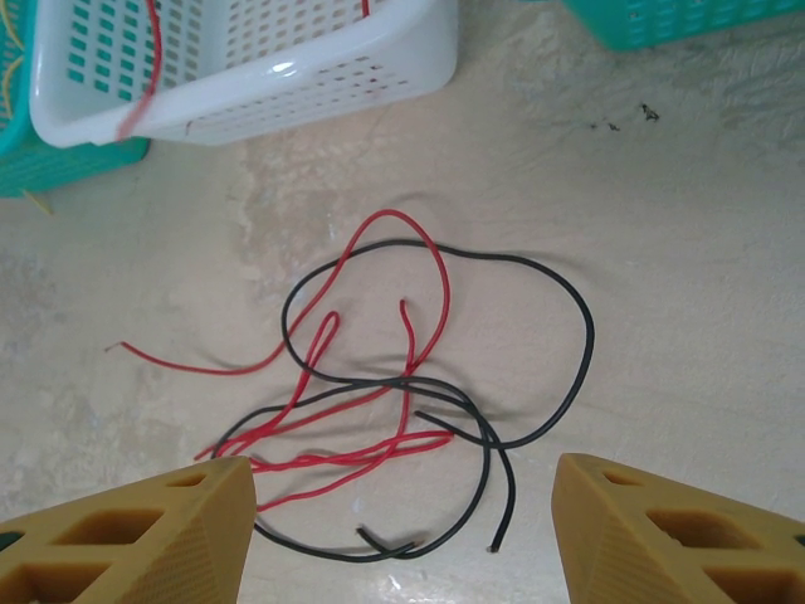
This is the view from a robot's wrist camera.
Prompt: Could you estimate how far the teal basket seen at column 34, row 166 is from the camera (inches)?
Response: 14.6 inches

Prompt: For the gripper to line up with the white basket seen at column 253, row 68, what vertical move in the gripper's frame is needed (inches)?
Response: 2.6 inches up

Prompt: Give the depth of the white basket seen at column 253, row 68 relative to the camera. Report lengths in inches.
Response: 8.0 inches

